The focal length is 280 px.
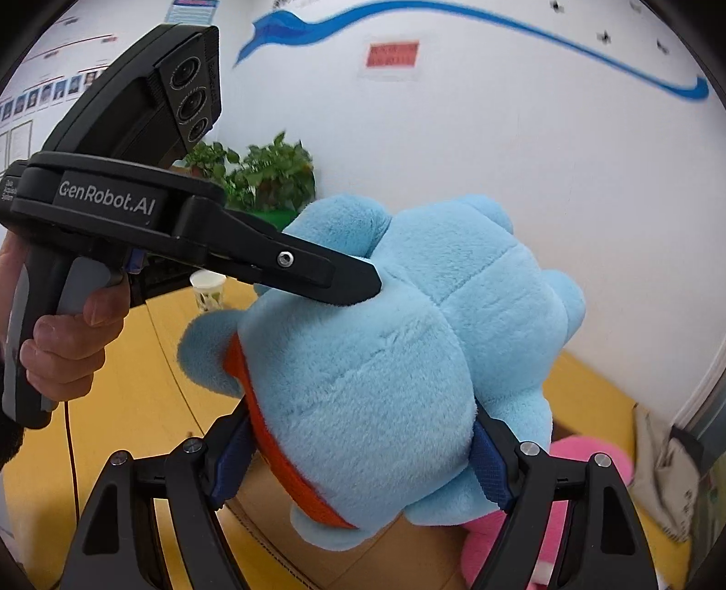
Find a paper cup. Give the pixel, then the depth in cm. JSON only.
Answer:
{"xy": [208, 292], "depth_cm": 45.5}

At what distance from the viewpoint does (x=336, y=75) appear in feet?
3.06

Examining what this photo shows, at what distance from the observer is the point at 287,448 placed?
7.9 centimetres

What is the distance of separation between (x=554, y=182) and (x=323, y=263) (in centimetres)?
78.7

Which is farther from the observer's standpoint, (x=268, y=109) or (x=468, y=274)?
(x=268, y=109)

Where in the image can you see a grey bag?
(665, 473)

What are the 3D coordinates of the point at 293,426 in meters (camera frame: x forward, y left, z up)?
(0.080, 0.022, -0.041)

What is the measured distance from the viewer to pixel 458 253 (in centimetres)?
10.6

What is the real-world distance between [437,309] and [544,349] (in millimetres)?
53

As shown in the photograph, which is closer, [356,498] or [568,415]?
[356,498]

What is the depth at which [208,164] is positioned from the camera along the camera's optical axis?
1.59m

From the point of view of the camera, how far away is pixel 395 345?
0.09 m

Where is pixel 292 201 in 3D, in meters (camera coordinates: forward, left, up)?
(1.144, 0.302, 0.409)

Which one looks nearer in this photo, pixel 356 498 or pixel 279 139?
pixel 356 498

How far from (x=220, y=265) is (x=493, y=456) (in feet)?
0.32

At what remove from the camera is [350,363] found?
85mm

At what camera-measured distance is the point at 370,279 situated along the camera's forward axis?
0.317 feet

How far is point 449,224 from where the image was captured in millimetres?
114

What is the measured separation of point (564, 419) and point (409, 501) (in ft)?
1.73
